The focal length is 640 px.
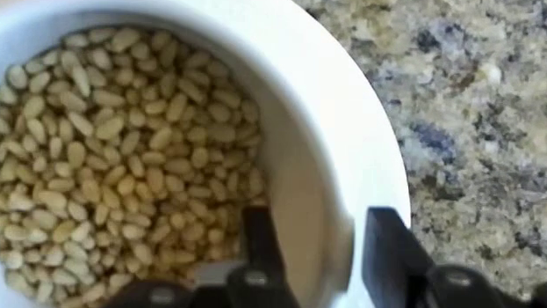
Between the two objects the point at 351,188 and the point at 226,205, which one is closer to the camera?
the point at 351,188

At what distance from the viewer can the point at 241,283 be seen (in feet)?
0.408

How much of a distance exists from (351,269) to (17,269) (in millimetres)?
110

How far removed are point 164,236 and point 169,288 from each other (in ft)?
0.276

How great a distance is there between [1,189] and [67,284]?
38mm

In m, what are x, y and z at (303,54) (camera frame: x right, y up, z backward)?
(0.007, 0.026, -0.169)

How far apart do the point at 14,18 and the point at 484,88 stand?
147mm

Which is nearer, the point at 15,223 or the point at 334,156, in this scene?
the point at 334,156

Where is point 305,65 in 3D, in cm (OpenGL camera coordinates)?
(0.8, 2.2, -16.8)

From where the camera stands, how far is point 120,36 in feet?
0.599

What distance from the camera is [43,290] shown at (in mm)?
205

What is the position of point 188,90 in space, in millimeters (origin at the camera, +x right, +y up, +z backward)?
(-25, 19, -189)

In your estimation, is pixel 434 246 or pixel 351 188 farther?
pixel 434 246

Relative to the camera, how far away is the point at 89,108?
19.1 cm

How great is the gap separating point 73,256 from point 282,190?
0.070m

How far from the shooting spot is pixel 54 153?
191 mm

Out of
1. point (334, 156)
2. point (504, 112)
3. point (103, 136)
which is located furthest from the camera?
point (504, 112)

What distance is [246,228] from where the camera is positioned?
0.153 metres

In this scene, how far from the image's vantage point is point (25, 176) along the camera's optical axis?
0.642 feet

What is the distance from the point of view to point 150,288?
0.386ft

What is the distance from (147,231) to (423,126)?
3.85 inches

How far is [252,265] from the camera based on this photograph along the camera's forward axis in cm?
13.2

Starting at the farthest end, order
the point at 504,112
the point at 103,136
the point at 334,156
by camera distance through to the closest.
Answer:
the point at 504,112 > the point at 103,136 > the point at 334,156
